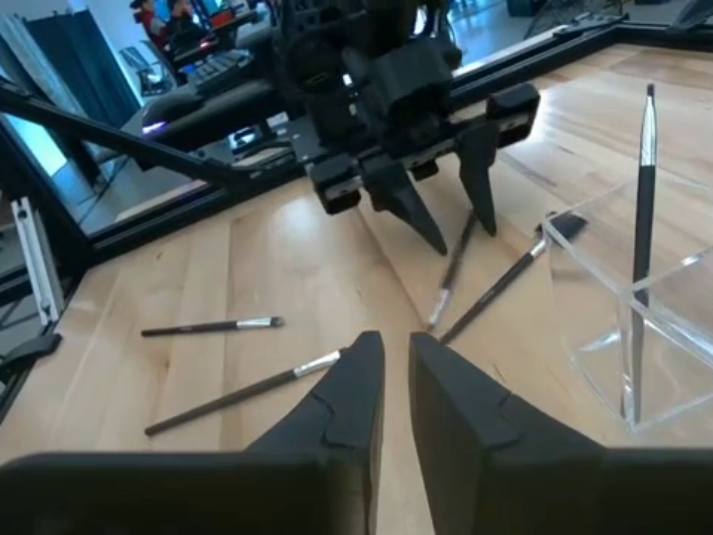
Q: I need the actual distance from pixel [174, 370] to pixel [150, 349], not the on-screen one. (Unit: mm) A rough figure will do.
A: Best guess: 49 millimeters.
Q: What is the distance between the camera and pixel [545, 391], in mm? A rough figure will do.
A: Its depth is about 233 millimeters.
Q: Pixel [174, 370] and pixel [49, 330]: which one is nearer to the camera?
A: Pretty sure it's pixel [174, 370].
Q: Between pixel [545, 391] and pixel [49, 330], what's the distance, in mm? A rough figure will do.
A: Somewhere around 473 millimeters.
Q: So how far away from us is pixel [150, 349] in this picture, in mm? A rough figure will do.
A: Its depth is about 387 millimeters.
Q: checking depth order, pixel [617, 245] or pixel [129, 462] nearer the camera?
A: Pixel [129, 462] is nearer the lens.
